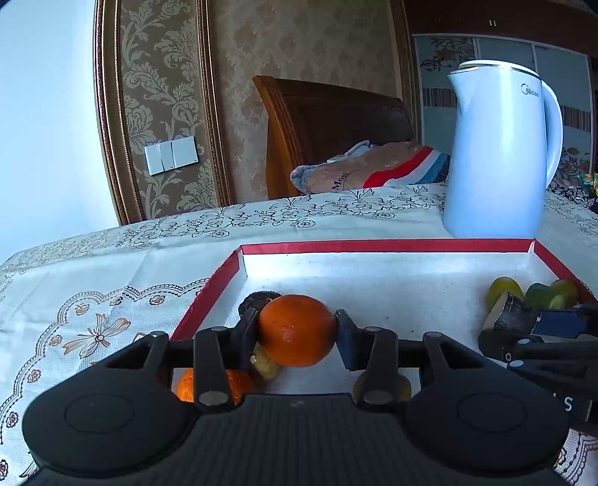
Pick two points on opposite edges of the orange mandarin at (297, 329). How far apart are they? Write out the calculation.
Physical span ≈ 3.8 cm
Opposite edges: (297, 294), (297, 368)
Span in the image = 368 - 294 = 74 px
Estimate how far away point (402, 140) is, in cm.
206.7
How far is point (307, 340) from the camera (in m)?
0.12
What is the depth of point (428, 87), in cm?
281.2
